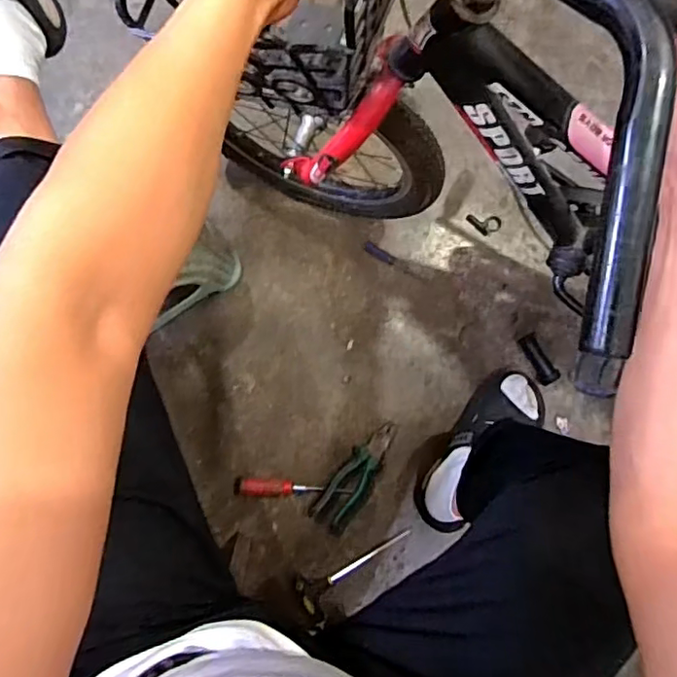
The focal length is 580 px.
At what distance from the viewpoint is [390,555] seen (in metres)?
0.938

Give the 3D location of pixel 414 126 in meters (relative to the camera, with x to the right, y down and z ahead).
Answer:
(0.084, -0.235, 0.637)

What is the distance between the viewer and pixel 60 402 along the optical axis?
247 mm

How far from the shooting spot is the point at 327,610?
0.937m

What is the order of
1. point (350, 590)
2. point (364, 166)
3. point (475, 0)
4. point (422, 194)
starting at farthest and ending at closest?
point (350, 590) > point (364, 166) > point (422, 194) > point (475, 0)

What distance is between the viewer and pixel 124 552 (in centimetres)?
58.0

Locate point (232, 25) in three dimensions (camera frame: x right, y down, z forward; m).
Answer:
(-0.061, -0.181, 0.328)

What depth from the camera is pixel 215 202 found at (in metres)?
0.947

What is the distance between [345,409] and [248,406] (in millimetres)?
159

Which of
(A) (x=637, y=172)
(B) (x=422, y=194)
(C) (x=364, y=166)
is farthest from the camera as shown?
(C) (x=364, y=166)

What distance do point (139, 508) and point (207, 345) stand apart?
14.95 inches

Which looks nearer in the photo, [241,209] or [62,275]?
[62,275]

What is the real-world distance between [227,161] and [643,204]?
2.585 ft

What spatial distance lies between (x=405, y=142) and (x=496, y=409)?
0.457 m

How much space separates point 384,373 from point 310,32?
1.812 feet

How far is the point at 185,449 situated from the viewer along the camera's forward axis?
930 millimetres

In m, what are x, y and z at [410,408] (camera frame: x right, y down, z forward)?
(0.118, 0.113, 0.957)

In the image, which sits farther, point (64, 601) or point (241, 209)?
point (241, 209)

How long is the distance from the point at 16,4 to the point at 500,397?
83.8 centimetres

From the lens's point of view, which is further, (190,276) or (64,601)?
(190,276)

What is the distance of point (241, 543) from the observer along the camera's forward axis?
88.2 cm

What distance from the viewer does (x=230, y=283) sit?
0.941 metres

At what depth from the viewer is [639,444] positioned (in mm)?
391
